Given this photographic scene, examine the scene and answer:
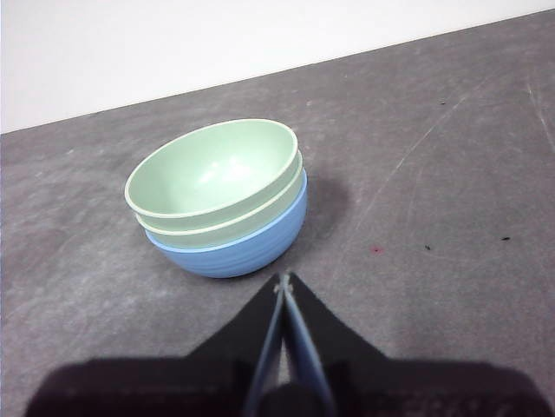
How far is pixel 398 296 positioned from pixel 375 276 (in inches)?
0.96

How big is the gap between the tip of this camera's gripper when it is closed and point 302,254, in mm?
186

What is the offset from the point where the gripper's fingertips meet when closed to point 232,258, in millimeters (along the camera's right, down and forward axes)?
(-36, 10, 139)

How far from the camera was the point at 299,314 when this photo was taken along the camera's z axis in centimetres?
9.9

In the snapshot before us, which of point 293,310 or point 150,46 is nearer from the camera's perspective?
point 293,310

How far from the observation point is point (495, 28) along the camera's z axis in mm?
629

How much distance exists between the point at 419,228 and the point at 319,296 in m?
0.099

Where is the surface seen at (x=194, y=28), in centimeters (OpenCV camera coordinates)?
(-16.4, -32.7, 71.7)

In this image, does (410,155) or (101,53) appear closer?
(410,155)

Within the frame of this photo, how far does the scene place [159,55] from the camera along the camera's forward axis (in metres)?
0.753

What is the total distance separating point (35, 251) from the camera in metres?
0.431

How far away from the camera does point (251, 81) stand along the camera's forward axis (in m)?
0.741

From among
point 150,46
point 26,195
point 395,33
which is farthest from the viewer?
point 150,46

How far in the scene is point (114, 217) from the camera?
0.447 metres

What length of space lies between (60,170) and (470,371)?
0.674m

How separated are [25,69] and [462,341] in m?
0.920

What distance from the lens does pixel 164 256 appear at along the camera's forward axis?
1.197 feet

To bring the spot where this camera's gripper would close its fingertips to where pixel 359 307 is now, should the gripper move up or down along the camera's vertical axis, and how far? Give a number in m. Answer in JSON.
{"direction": "down", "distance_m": 0.041}

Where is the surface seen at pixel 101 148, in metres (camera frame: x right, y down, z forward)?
(-0.302, -0.098, 0.649)

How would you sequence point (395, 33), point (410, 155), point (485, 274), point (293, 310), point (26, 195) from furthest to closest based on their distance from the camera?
point (395, 33) > point (26, 195) > point (410, 155) > point (485, 274) > point (293, 310)

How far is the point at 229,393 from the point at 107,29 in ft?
2.733

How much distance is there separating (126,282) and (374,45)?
58.8cm

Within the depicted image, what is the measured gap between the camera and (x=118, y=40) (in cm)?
74.4

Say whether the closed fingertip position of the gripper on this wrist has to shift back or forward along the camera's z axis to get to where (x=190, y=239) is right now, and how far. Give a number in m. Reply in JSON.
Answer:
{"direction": "forward", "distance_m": 0.126}

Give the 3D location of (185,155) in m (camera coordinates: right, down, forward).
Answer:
(-0.091, -0.048, 0.357)

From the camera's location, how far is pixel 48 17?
730 millimetres
